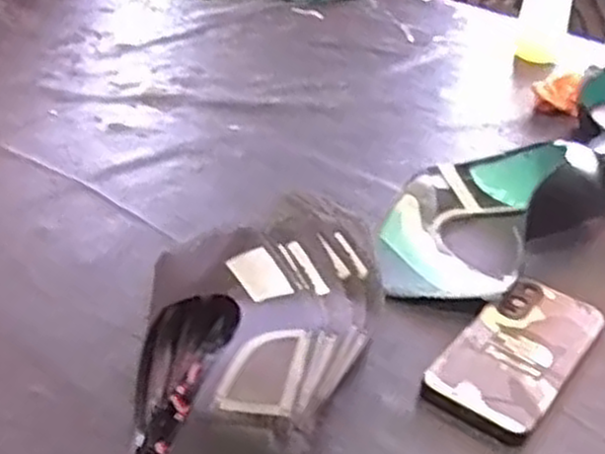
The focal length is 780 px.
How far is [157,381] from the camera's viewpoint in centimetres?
50.3

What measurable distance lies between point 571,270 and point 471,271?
102mm

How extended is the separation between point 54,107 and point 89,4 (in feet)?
1.331

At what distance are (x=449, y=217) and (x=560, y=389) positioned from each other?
21.7 centimetres

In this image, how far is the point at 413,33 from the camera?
3.853 ft

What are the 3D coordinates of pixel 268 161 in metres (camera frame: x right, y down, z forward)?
(-0.036, -0.070, 0.826)

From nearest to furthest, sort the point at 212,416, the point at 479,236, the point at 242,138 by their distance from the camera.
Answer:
the point at 212,416 < the point at 479,236 < the point at 242,138

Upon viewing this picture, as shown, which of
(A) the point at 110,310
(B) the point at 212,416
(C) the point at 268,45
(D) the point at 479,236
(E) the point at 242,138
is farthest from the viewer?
(C) the point at 268,45

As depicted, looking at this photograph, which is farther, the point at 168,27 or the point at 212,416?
the point at 168,27

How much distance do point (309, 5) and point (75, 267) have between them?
0.783m

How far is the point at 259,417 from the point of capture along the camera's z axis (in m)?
0.447

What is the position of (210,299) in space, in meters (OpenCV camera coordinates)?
(-0.068, 0.054, 0.573)

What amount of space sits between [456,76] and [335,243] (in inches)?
21.29

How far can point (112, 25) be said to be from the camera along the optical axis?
1.183m

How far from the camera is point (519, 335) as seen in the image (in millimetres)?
582

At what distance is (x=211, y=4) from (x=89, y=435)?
37.34 inches

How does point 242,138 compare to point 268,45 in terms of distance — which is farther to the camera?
point 268,45

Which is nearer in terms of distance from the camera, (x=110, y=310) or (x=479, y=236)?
(x=110, y=310)

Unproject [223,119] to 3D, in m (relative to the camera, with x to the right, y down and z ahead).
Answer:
(-0.092, -0.125, 0.907)

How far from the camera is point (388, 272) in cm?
63.8

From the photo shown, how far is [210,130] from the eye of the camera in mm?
877

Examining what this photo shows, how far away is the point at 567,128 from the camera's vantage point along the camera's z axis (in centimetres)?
92.9

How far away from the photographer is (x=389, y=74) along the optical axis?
3.423 ft
